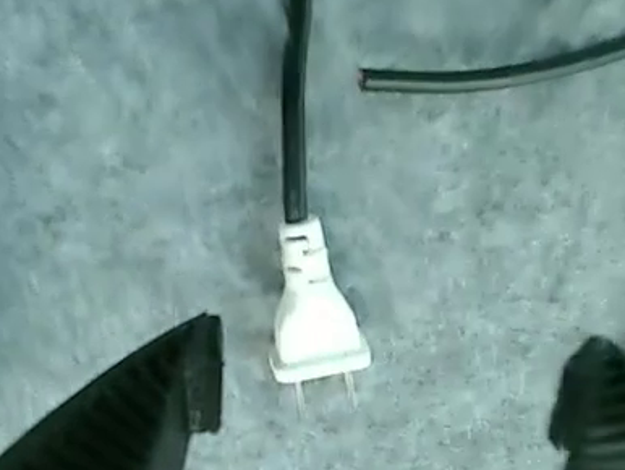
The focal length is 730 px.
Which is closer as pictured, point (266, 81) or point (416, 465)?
point (266, 81)

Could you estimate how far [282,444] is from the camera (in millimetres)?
194

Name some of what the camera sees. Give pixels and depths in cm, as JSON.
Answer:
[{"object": "white two-prong plug", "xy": [314, 324], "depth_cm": 17.4}]

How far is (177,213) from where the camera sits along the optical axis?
0.17 metres

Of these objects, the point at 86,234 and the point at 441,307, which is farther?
the point at 441,307

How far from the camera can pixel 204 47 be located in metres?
0.15

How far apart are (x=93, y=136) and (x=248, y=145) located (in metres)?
0.03

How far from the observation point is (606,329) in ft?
0.65

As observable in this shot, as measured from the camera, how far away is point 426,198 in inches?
6.86

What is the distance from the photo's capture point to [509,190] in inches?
7.01

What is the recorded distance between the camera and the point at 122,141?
0.16 meters

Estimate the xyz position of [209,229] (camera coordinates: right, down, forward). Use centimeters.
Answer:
(-2.4, -0.1, 16.7)

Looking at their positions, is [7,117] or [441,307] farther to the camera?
[441,307]

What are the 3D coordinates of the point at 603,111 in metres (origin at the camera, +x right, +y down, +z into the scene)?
(0.068, -0.029, 0.175)

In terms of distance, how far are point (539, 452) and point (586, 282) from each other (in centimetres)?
5.2

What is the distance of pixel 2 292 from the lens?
0.16 metres

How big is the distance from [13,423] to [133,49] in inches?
3.71

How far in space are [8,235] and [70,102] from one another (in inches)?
1.31
